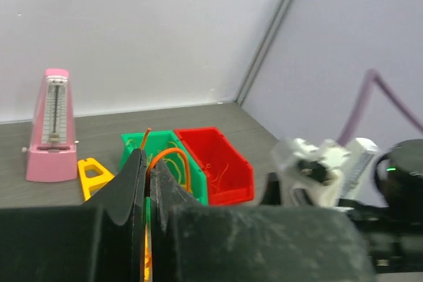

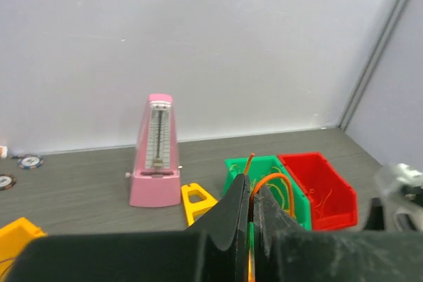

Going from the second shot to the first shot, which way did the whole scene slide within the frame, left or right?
left

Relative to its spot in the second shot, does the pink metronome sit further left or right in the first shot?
left

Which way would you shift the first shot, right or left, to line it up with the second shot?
right

